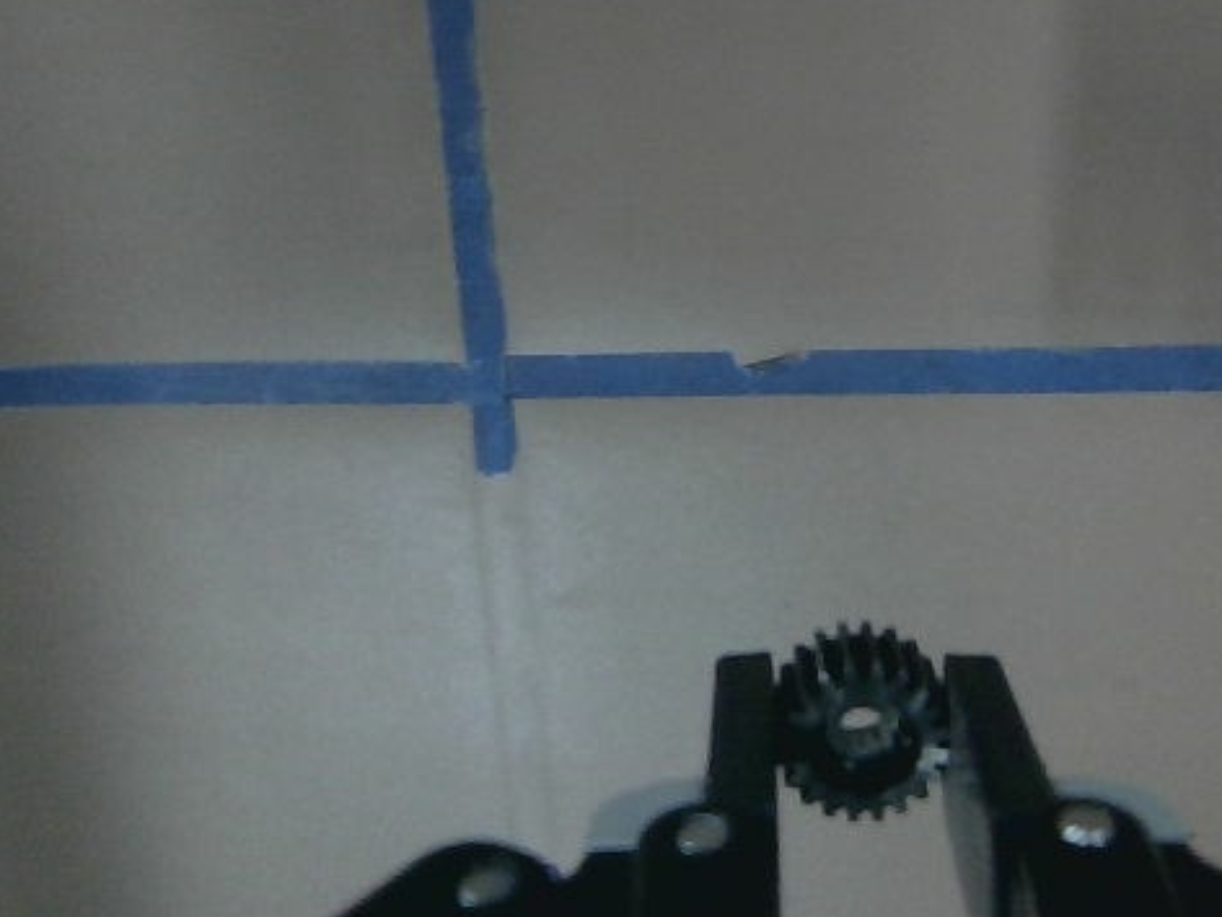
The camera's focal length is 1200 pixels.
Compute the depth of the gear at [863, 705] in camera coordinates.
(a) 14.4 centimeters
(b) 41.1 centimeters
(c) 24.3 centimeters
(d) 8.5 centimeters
a
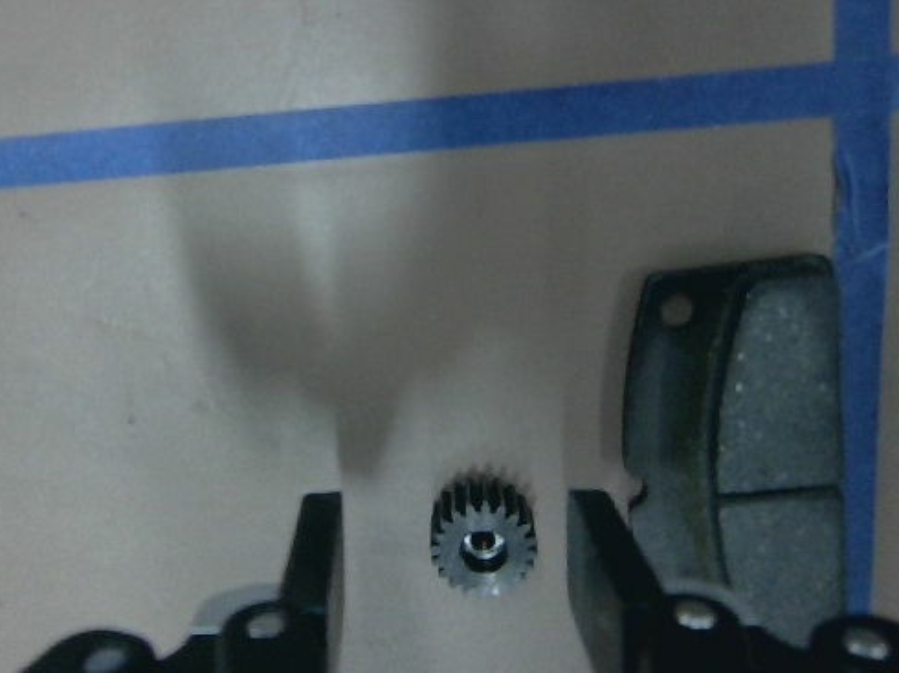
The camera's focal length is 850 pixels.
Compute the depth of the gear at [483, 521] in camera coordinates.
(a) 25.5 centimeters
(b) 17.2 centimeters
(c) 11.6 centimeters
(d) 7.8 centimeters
b
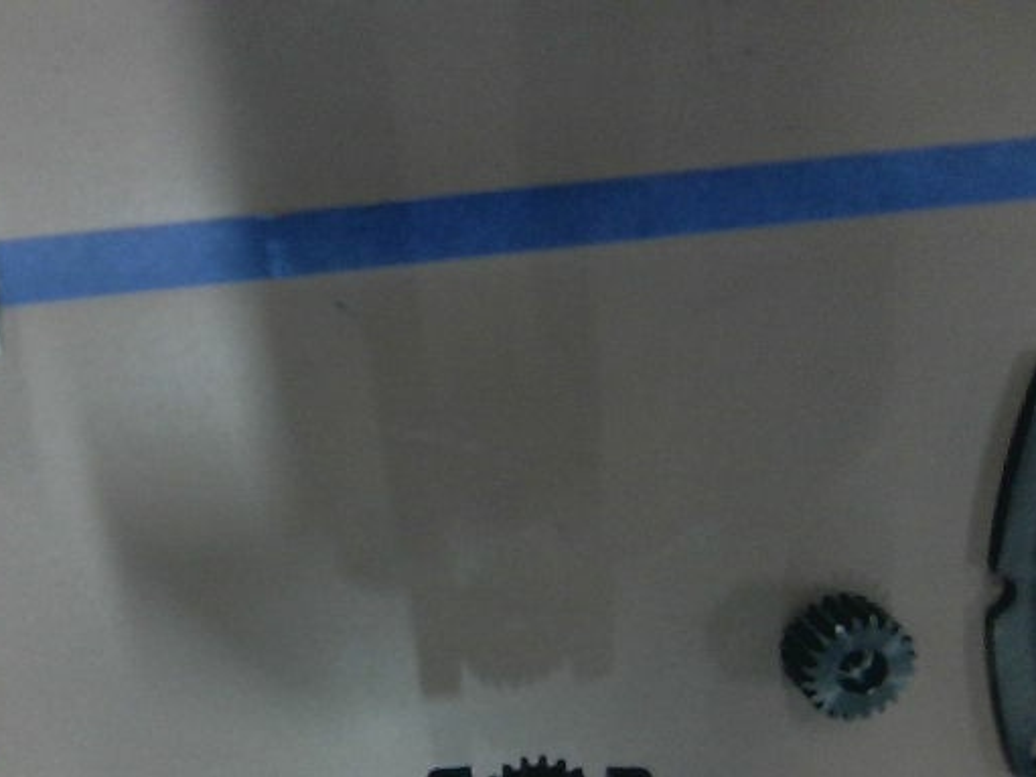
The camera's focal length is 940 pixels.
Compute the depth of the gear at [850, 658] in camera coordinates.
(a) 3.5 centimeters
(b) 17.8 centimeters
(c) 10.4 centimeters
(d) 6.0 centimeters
b
